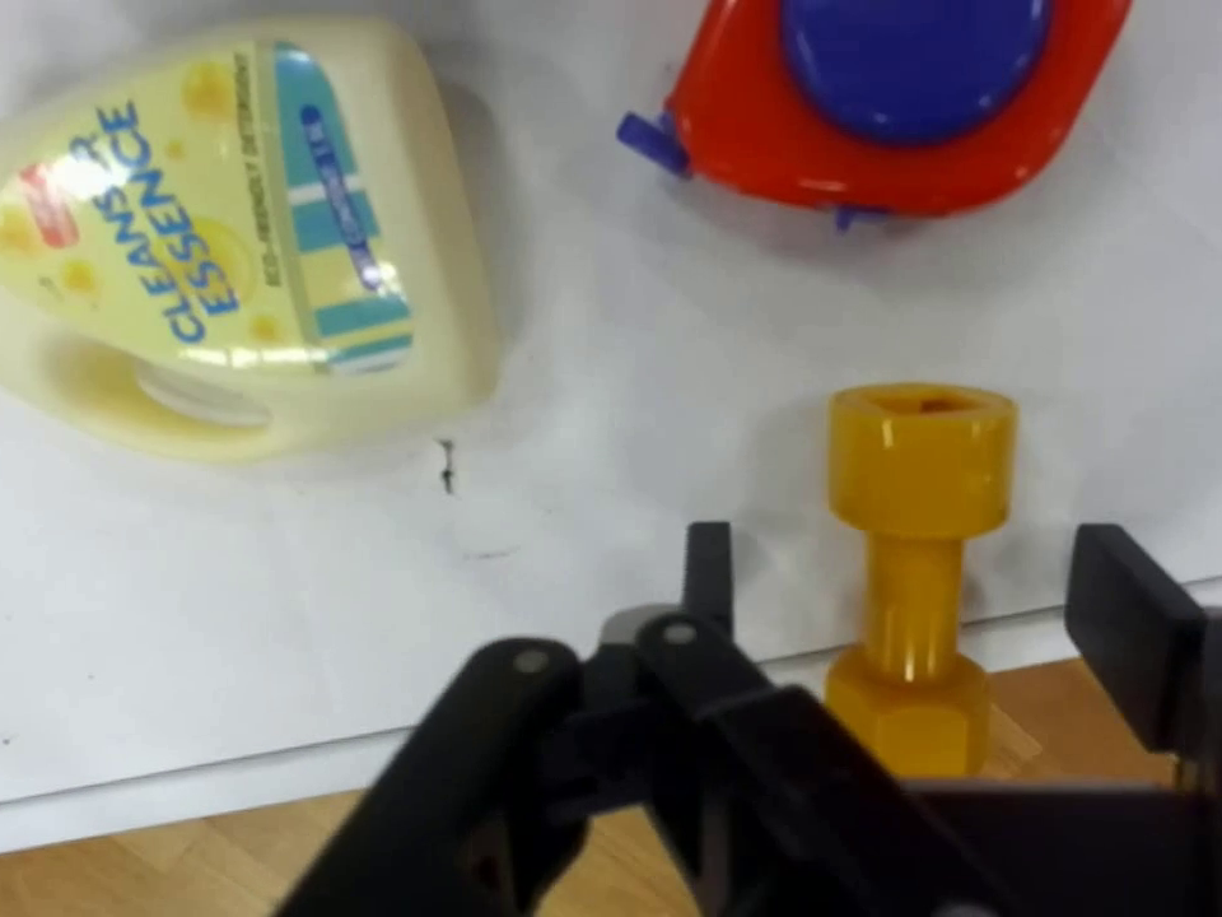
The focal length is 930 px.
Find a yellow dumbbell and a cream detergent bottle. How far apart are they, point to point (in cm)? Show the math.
Yellow dumbbell: at (920, 437), depth ≈ 13.9 cm
Cream detergent bottle: at (203, 263), depth ≈ 12.7 cm
Gap in the image plane ≈ 10.3 cm
Depth gap = 13.9 − 12.7 = 1.2 cm
Distance = √(gap in the image plane² + depth gap²) = √(10.3² + 1.2²) = 10.4 cm
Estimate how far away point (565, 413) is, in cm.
16.5
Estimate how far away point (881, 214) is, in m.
0.133
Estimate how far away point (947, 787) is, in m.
0.099
